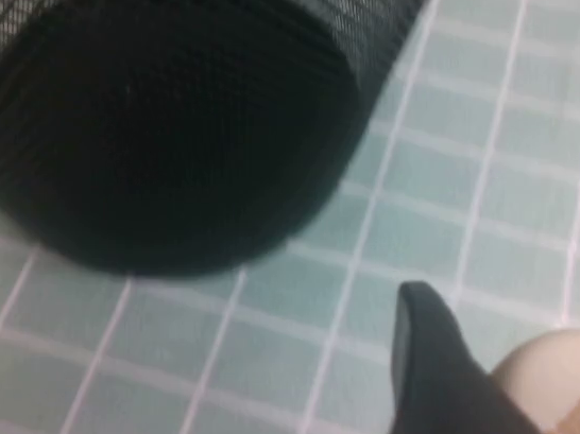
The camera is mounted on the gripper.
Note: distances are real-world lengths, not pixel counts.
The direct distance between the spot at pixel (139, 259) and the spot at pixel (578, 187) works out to 221 mm.
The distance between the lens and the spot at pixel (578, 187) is 330 mm.
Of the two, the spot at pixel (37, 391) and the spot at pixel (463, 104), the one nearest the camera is the spot at pixel (37, 391).
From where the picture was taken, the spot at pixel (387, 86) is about 354 mm away.
